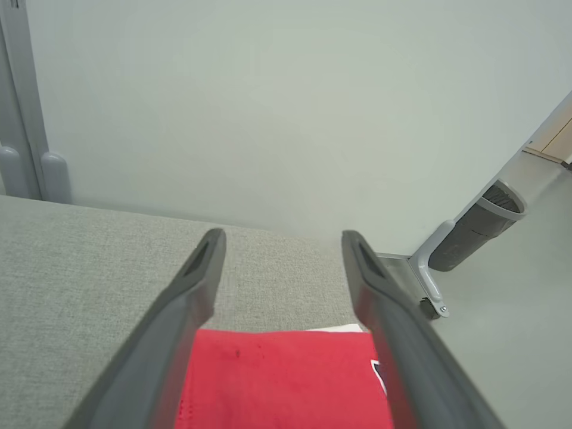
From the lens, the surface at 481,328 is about 94.8 cm away.
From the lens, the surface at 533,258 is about 140.3 cm away.
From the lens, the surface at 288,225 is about 72.1 cm away.
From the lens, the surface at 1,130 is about 45.3 cm away.
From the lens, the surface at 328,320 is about 29.3 cm away.
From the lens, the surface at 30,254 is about 22.8 cm away.
